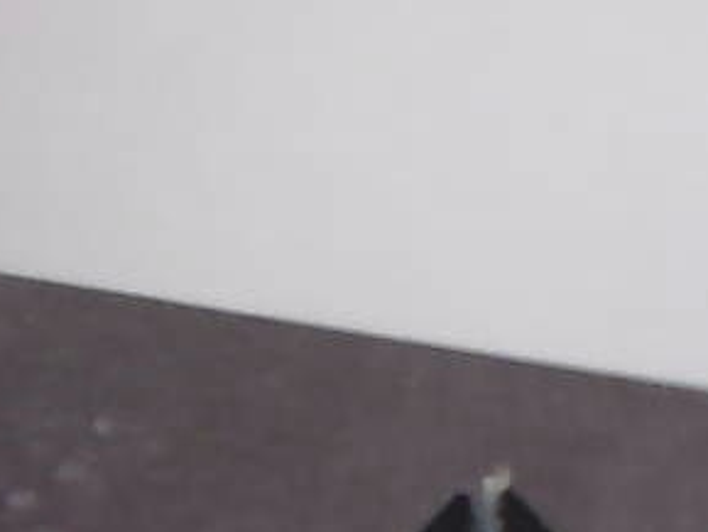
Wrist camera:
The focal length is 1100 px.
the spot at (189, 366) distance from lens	0.710 m
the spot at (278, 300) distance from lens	0.804 m
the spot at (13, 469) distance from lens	0.570 m
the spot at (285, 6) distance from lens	0.736 m
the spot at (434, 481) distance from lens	0.619 m
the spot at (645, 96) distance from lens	0.722 m
